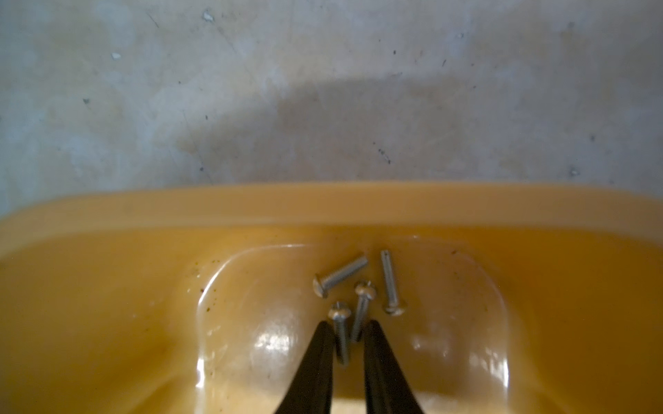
[request] How far am I from the yellow tray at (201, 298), measured at the fingertips?
[reply] 5.6 cm
[request] What is the vertical displacement of the small silver round-headed screw at (339, 314) from the gripper axis in the tool frame?
[reply] Up by 1.6 cm
[request] Give the lateral move that would center the gripper on the small silver round-headed screw at (339, 314).
[reply] Right by 0.1 cm
[request] How far back from the lens is the small silver round-headed screw at (339, 314)?
[reply] 8.6 cm
